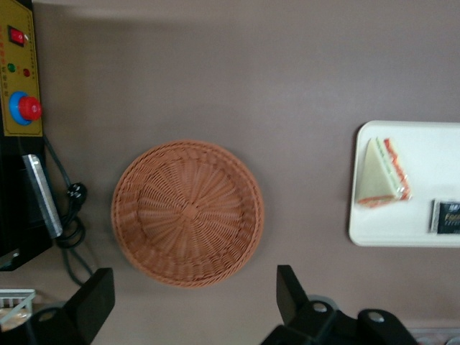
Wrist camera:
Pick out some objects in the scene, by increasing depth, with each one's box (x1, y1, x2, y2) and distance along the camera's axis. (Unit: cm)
1. black yellow control box: [0, 0, 51, 270], 48.9 cm
2. wrapped sandwich: [356, 137, 411, 208], 52.8 cm
3. round wicker basket: [111, 140, 264, 288], 57.9 cm
4. white tray: [349, 121, 460, 247], 58.9 cm

